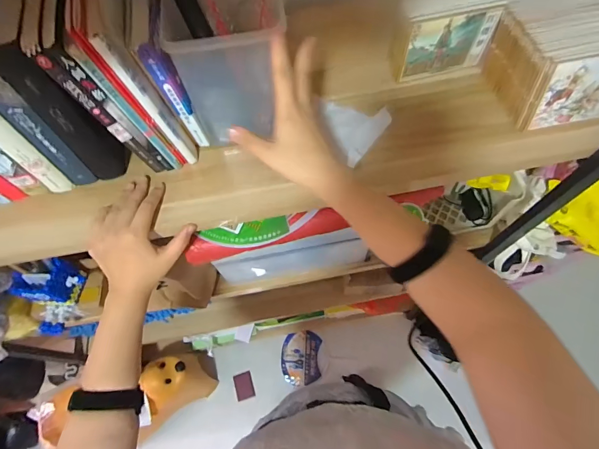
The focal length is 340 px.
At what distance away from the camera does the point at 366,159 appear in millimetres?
476

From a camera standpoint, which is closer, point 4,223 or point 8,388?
point 4,223

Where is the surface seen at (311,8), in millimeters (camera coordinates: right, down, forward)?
(24, -430, 674)

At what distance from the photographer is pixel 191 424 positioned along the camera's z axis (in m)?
1.42

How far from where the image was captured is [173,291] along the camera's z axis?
2.277 feet

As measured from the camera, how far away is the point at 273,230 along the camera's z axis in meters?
0.49

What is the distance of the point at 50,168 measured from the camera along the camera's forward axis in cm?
44.3

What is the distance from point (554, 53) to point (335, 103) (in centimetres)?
27.9

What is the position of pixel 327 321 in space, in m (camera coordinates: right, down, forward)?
(0.124, 0.431, 1.508)

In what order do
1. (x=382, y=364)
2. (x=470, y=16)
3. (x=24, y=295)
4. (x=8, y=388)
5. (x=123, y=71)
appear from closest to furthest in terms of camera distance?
1. (x=123, y=71)
2. (x=470, y=16)
3. (x=24, y=295)
4. (x=8, y=388)
5. (x=382, y=364)

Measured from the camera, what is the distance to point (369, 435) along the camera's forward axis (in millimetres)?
315

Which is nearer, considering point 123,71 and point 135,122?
point 123,71

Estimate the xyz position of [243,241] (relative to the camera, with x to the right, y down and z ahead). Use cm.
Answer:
(-8.0, 2.4, 48.3)

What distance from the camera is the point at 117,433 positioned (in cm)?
37.8

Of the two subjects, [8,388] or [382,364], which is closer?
[8,388]

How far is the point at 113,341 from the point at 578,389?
0.47 meters

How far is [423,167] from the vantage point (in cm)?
47.1

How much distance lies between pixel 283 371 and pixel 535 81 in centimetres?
138.9

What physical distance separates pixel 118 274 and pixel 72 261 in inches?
12.65

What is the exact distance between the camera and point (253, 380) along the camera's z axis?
148.2cm

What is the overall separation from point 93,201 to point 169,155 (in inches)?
5.63

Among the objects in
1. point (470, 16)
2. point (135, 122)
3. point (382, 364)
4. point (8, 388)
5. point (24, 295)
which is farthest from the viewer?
point (382, 364)

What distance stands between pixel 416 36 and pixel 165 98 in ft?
1.15
